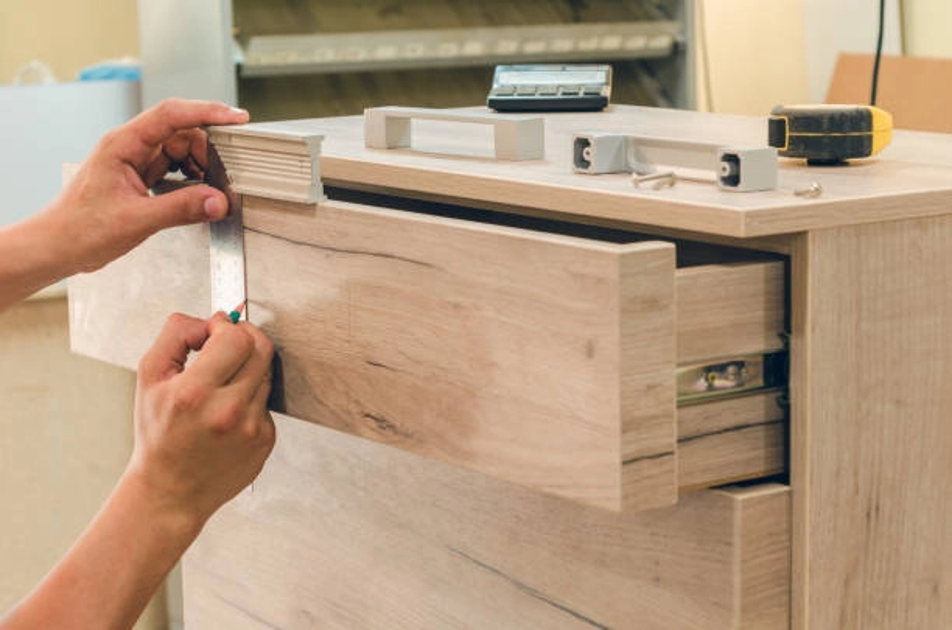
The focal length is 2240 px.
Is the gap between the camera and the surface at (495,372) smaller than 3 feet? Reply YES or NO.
NO.

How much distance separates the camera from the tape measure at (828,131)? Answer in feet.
4.7

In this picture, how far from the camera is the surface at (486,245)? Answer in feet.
4.3

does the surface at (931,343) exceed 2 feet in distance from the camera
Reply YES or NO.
YES.

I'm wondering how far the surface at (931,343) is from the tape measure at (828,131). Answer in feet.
0.6

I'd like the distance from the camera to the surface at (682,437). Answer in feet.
4.2

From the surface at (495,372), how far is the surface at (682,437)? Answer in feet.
0.4

